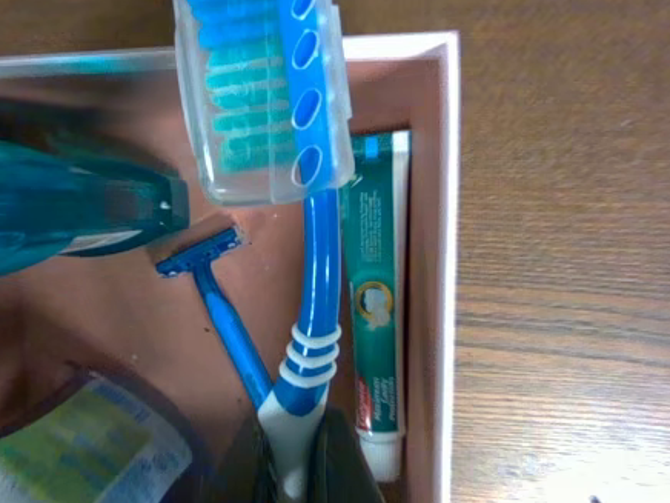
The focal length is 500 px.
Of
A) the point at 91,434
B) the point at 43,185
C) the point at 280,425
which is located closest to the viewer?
the point at 280,425

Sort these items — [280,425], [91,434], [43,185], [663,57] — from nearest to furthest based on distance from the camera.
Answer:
[280,425] → [43,185] → [91,434] → [663,57]

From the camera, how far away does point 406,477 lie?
0.705 feet

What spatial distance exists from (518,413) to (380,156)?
12.9cm

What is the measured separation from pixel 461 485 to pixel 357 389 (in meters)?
0.07

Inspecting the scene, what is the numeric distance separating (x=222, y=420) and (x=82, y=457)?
0.08 metres

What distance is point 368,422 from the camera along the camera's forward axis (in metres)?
0.21

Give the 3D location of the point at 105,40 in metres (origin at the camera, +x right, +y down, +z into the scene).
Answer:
(-0.109, -0.100, 0.225)

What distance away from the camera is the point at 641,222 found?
224mm

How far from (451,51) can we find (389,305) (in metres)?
0.11

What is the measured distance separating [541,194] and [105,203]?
0.18 meters

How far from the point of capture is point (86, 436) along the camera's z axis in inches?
6.92

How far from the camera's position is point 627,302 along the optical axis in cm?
22.6

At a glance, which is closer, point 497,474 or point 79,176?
point 79,176

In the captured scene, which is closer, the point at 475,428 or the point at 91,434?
the point at 91,434

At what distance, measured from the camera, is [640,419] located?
229mm

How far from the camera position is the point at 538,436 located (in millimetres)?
231

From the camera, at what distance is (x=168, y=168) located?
22.5cm

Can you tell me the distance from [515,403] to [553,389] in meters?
0.02

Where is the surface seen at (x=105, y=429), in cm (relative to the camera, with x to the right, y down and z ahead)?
(-9.1, 7.0, 18.6)

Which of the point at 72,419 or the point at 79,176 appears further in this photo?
the point at 72,419

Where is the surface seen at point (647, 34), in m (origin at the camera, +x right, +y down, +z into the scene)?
(0.126, -0.088, 0.220)

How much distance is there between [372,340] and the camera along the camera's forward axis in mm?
208
